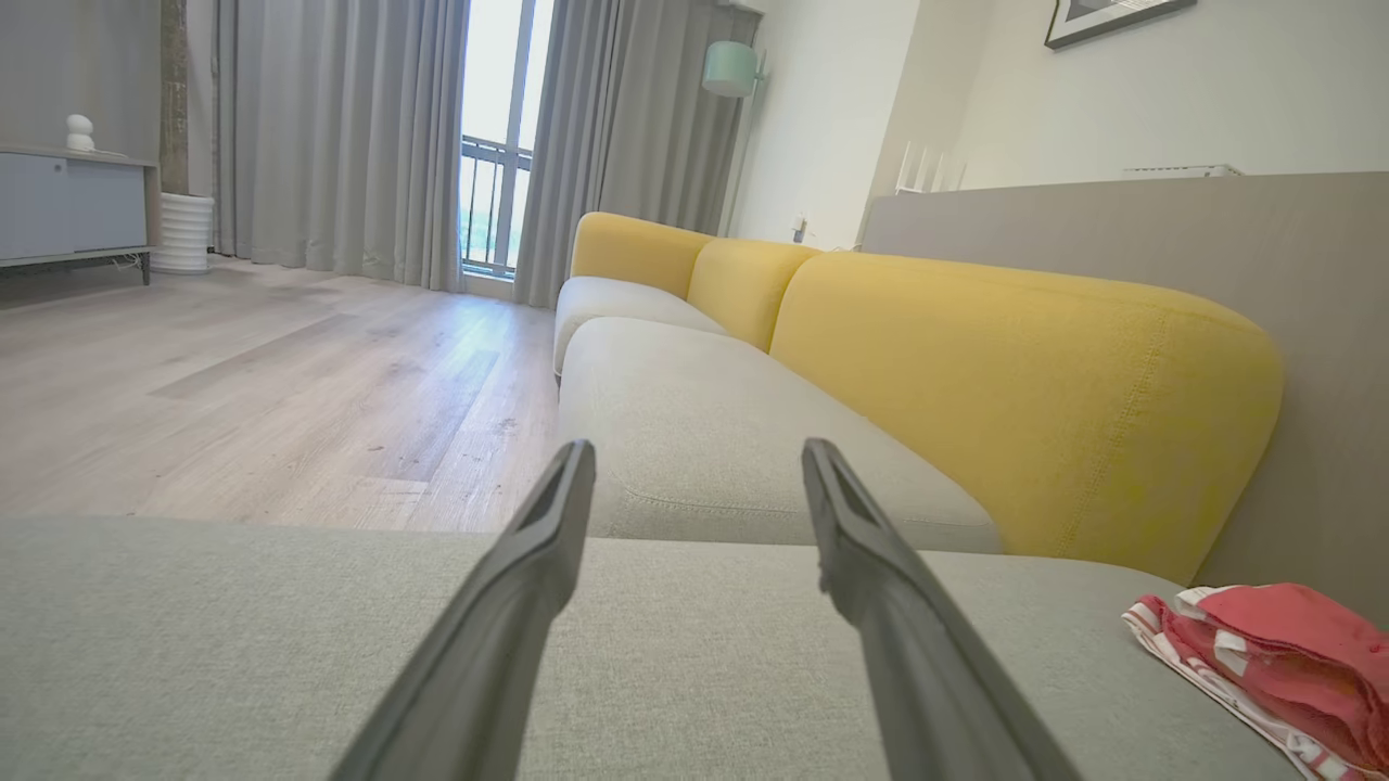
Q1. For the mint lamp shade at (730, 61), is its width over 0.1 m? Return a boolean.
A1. true

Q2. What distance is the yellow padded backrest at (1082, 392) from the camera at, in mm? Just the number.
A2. 680

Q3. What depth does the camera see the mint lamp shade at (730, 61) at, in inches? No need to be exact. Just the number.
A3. 111

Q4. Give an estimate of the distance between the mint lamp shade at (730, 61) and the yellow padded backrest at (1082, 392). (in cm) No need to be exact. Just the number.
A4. 286

